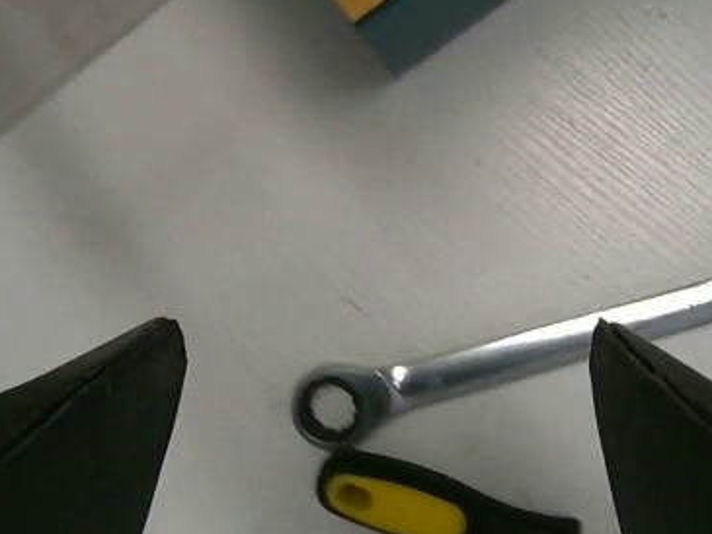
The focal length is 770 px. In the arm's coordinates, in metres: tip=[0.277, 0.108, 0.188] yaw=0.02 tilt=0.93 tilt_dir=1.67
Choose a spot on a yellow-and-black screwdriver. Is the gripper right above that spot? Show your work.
Yellow-and-black screwdriver: pixel (418, 511)
Where the gripper would land: (444, 307)
Gap right in the picture ≈ -0.008 m
Gap up in the picture ≈ -0.079 m
Picture right, in the arm's axes = (cos(yaw), sin(yaw)) = (cos(0.02), sin(0.02)) = (1.000, 0.020)
Picture up, in the arm's axes = (-sin(yaw), cos(yaw)) = (-0.020, 1.000)
Move = gap right × picture right + gap up × picture up = -0.008 × (1.000, 0.020) + (-0.079) × (-0.020, 1.000) = (-0.006, -0.079) m
New position = tip + move = (0.277, 0.108) + (-0.006, -0.079) = (0.271, 0.029) m
Length of the move = √((-0.006)² + (-0.079)²) = 0.079 m
Lined up (within 0.02 m)? 0.079 ≥ 0.02, so no
